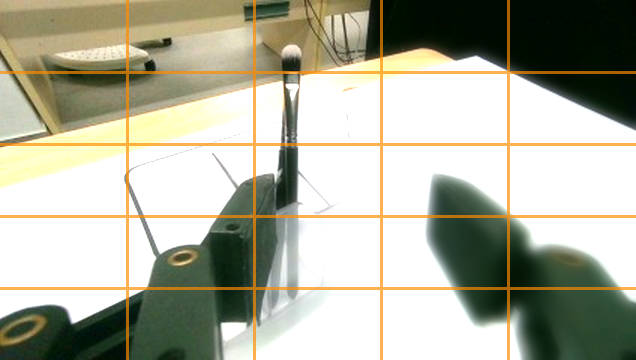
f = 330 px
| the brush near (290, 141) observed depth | 183 mm |
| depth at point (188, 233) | 181 mm |
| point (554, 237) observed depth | 277 mm |
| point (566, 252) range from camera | 65 mm |
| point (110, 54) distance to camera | 1508 mm |
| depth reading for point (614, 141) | 399 mm |
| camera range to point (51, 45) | 1054 mm |
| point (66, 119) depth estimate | 1335 mm |
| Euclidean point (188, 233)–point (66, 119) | 1532 mm |
